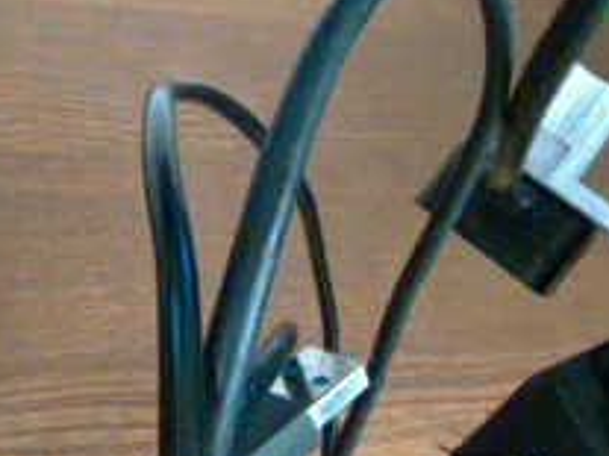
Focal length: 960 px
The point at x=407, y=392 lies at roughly 52.3cm from the camera.
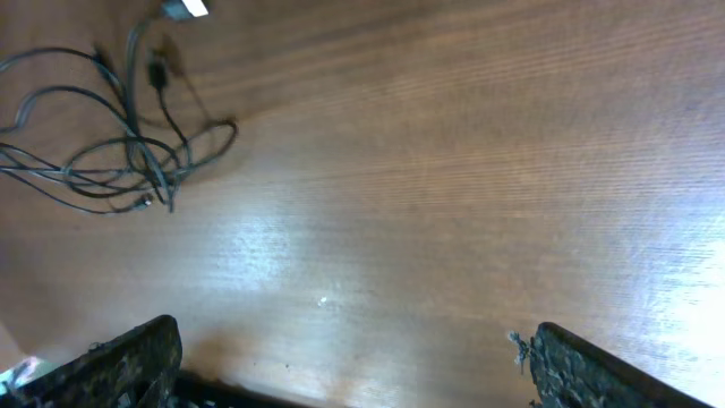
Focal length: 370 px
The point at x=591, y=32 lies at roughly 16.6cm from the camera.
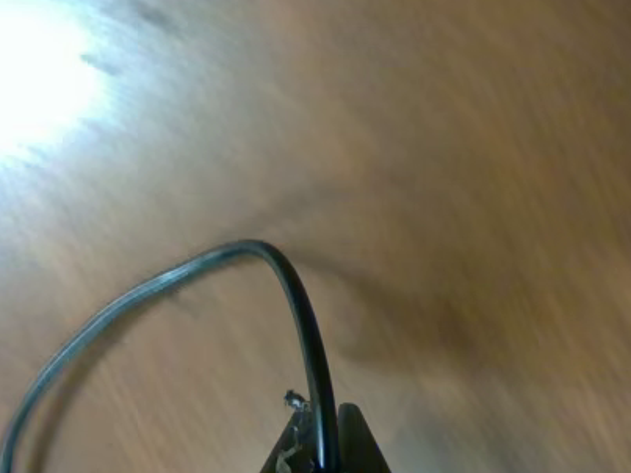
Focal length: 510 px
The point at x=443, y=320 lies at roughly 10.7cm from the camera.
